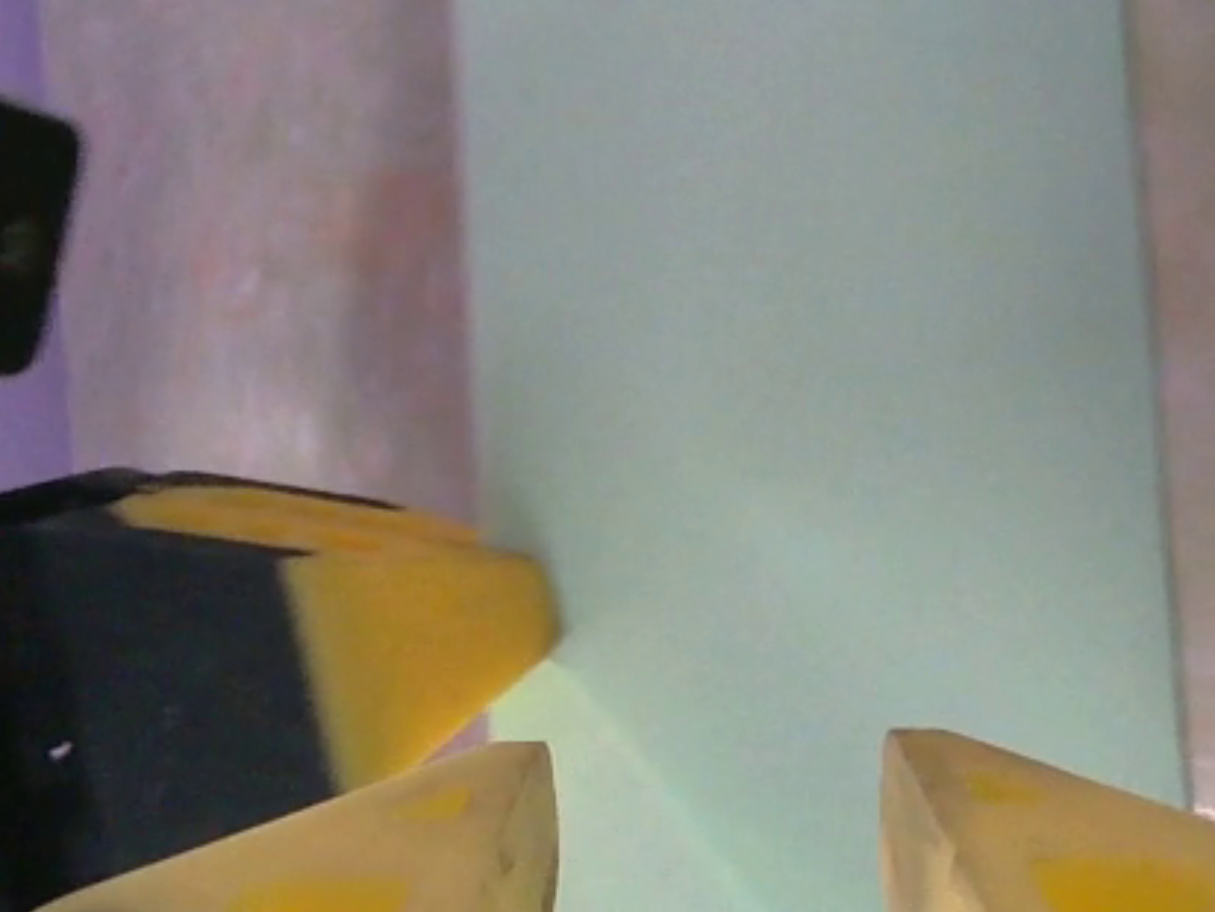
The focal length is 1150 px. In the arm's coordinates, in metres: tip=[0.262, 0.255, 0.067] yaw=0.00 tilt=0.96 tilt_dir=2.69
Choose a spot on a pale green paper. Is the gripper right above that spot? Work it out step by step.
Pale green paper: at (816, 357)
Where the gripper would land: (1132, 634)
Offset right in the picture ≈ -0.049 m
Offset up in the picture ≈ 0.030 m
Picture right, in the arm's axes = (cos(yaw), sin(yaw)) = (cos(0.00), sin(0.00)) = (1.000, 0.000)
Picture up, in the arm's axes = (-sin(yaw), cos(yaw)) = (0.000, 1.000)
Move = offset right · picture right + offset up · picture up = -0.049 · (1.000, 0.000) + 0.030 · (0.000, 1.000) = (-0.049, 0.030) m
New position = tip + move = (0.262, 0.255) + (-0.049, 0.030) = (0.213, 0.285) m
Length of the move = √((-0.049)² + 0.030²) = 0.057 m
Lined up (within 0.02 m)? 0.057 ≥ 0.02, so no
